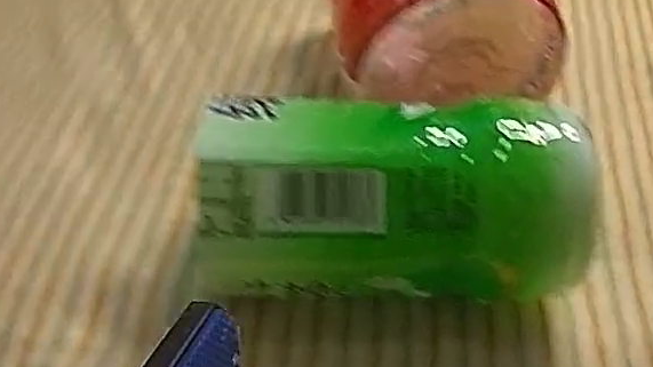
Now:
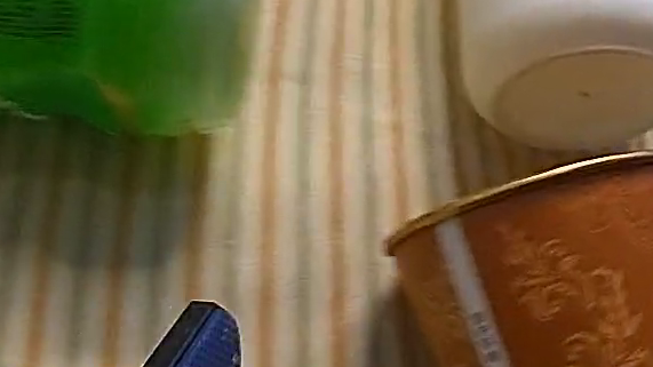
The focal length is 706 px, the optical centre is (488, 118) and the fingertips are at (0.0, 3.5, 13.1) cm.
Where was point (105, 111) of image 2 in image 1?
[494, 285]
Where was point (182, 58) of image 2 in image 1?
[552, 244]
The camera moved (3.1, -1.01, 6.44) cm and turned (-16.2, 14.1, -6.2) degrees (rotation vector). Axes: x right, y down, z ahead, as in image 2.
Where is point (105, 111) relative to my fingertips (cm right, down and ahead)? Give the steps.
In image 1: (494, 285)
Lens distortion: too large to triangulate
Depth ≈ 13.6 cm
Right of the camera ≈ -8.2 cm
Down from the camera ≈ -0.2 cm
Offset = (right, down, depth) - fingertips = (-8.2, -0.2, 13.6) - (0.0, 3.5, 13.1) = (-8.2, -3.7, 0.5) cm
Between the fingers? no
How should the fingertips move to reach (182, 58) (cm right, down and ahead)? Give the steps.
In image 1: (552, 244)
Lens distortion: too large to triangulate
Depth ≈ 13.3 cm
Right of the camera ≈ -6.2 cm
Down from the camera ≈ -1.2 cm
Offset = (right, down, depth) - fingertips = (-6.2, -1.2, 13.3) - (0.0, 3.5, 13.1) = (-6.2, -4.7, 0.2) cm
Between the fingers? no
